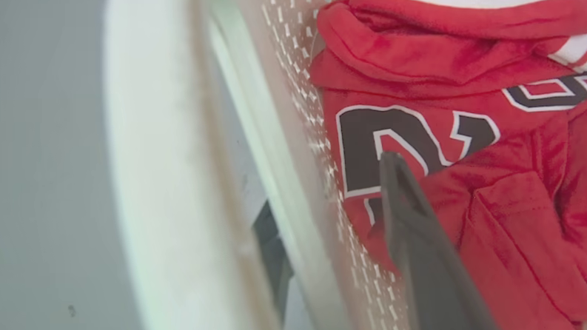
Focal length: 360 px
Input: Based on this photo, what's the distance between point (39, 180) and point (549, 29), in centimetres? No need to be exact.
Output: roughly 56 centimetres
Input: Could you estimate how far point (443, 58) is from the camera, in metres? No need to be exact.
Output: roughly 0.18 metres
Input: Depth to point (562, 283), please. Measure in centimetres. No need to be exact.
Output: roughly 17 centimetres
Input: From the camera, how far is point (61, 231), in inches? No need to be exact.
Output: roughly 19 inches
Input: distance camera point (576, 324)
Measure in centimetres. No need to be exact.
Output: roughly 17 centimetres
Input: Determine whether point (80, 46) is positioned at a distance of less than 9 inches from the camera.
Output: nope
